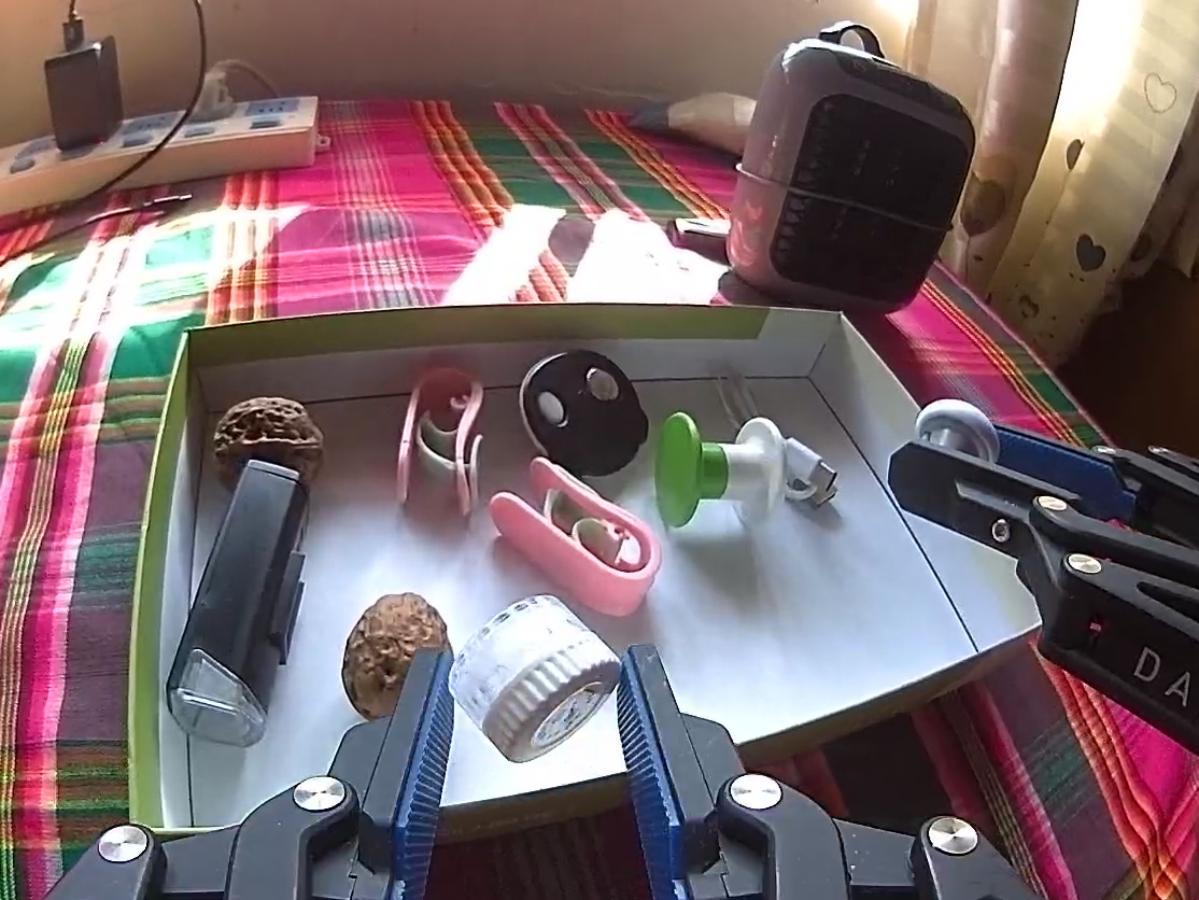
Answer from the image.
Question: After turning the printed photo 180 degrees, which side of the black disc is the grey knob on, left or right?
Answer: left

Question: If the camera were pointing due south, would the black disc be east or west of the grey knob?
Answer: east

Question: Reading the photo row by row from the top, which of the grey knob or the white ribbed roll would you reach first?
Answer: the grey knob

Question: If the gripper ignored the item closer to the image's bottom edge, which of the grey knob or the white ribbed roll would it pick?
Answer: the grey knob

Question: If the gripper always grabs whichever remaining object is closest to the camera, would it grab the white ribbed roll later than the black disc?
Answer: no

